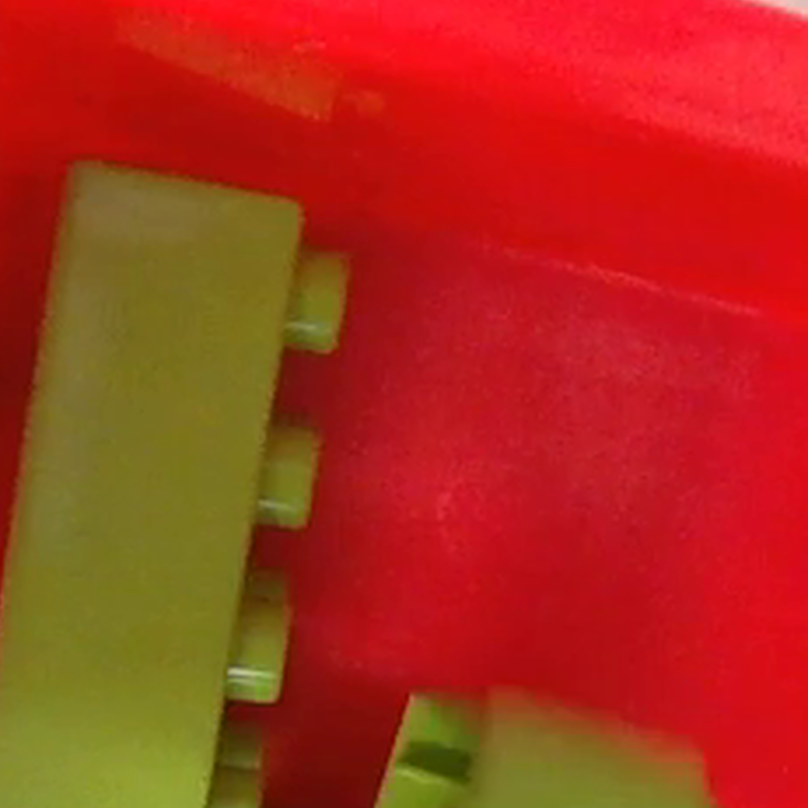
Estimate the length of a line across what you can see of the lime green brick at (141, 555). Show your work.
True size ≈ 1.8 cm
Edge pixels: (11, 534), (242, 572)
Size in the image = √((242 - 11)² + (572 - 534)²) = 234 px
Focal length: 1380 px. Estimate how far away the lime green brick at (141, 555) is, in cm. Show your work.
Depth = focal length × true size / size in the image = 1380 × 1.8 / 234 = 10.6 cm
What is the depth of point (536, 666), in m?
0.153
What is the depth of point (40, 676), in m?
0.112
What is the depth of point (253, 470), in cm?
11.4
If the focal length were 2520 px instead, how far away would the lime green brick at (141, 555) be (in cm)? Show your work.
Depth = focal length × true size / size in the image = 2520 × 1.8 / 234 = 19.4 cm
